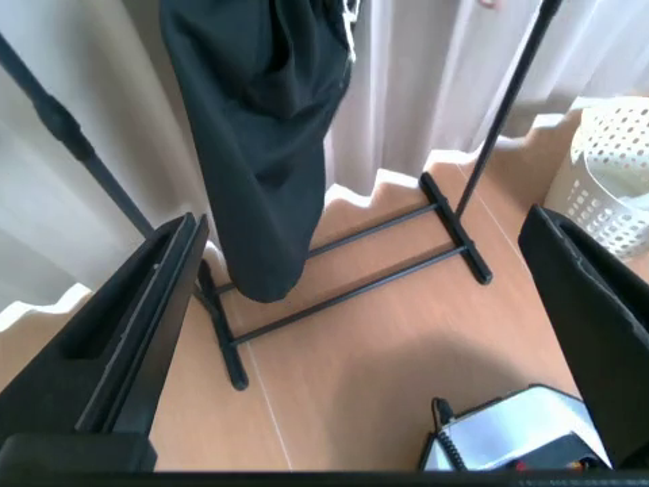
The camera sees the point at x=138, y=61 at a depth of 74.0 cm.
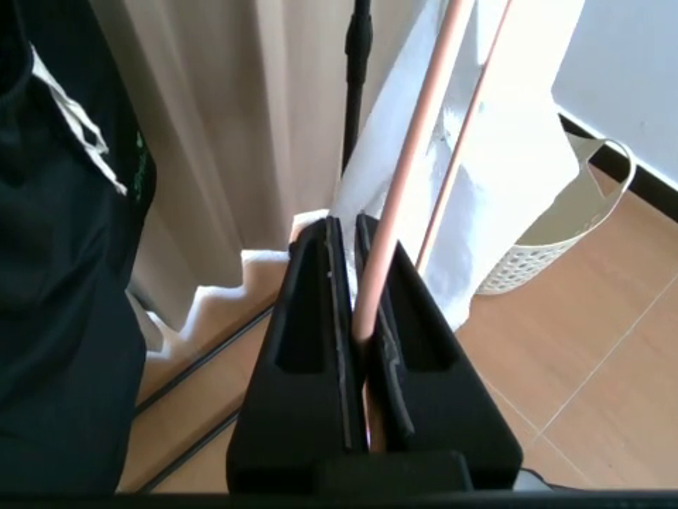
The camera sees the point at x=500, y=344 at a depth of 128.1 cm.
